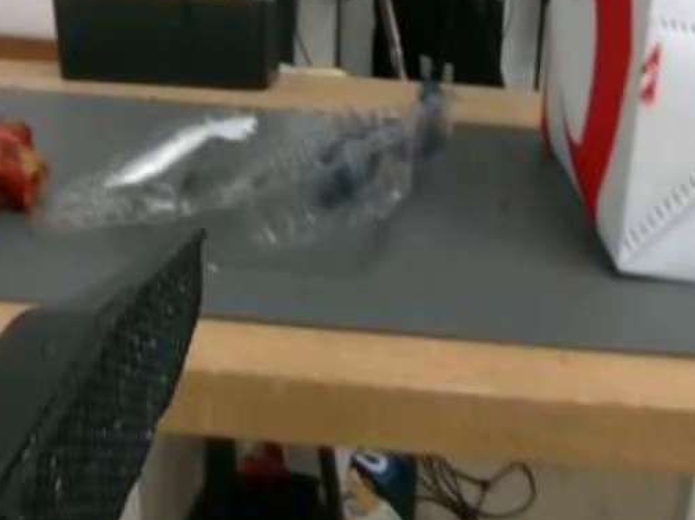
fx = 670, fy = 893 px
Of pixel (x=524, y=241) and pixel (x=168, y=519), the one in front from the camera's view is pixel (x=524, y=241).
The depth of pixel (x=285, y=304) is 11.7 inches.
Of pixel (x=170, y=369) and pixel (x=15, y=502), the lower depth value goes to pixel (x=15, y=502).
